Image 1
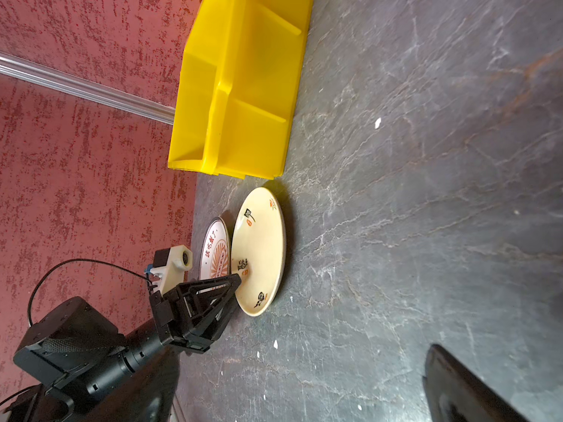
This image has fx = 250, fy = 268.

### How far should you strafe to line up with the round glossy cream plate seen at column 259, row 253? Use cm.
Left: 4.7 centimeters.

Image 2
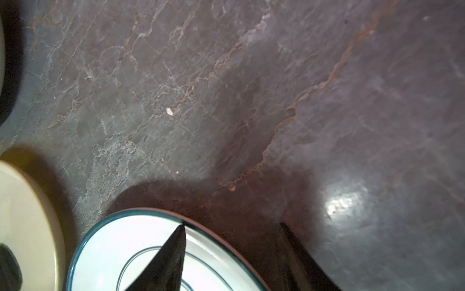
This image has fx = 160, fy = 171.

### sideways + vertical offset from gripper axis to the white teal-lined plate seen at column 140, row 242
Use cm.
Left: 5.9 centimeters, then down: 1.9 centimeters.

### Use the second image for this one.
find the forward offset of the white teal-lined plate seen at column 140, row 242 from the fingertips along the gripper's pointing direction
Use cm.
Approx. 0.9 centimeters.

